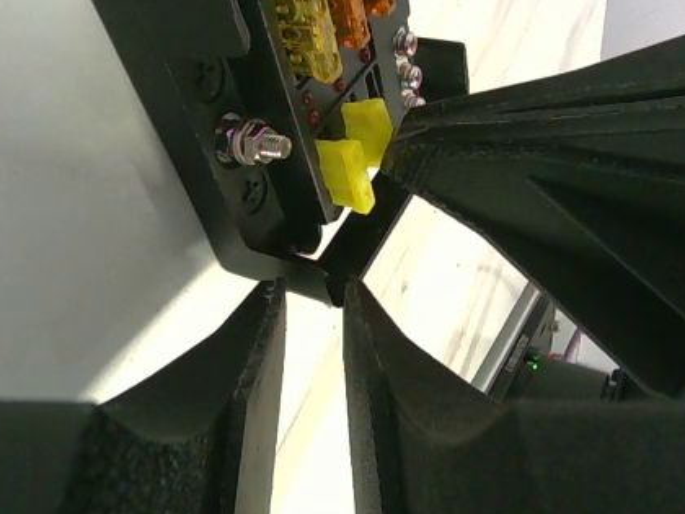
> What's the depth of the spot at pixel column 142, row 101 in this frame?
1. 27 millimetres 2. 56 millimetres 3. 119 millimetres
3.
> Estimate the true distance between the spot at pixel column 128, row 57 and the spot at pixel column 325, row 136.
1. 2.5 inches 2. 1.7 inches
2.
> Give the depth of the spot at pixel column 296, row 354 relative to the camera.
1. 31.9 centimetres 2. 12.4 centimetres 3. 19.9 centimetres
3.
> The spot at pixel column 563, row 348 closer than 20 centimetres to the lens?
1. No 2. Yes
1.
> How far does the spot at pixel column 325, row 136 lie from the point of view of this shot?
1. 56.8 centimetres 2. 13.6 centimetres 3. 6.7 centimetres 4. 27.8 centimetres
2.
